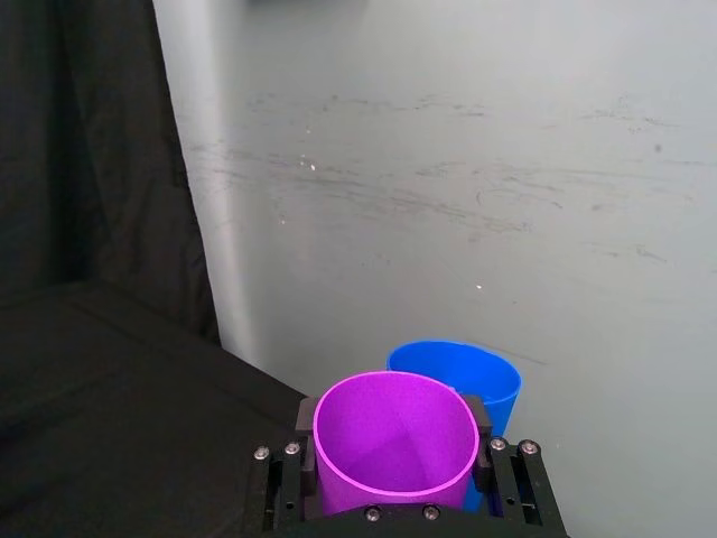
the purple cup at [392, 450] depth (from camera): 7 in.
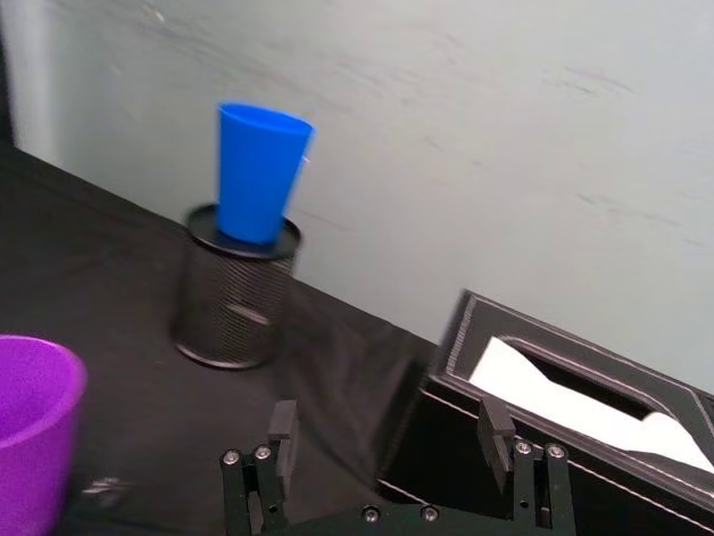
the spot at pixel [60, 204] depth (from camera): 18 in.
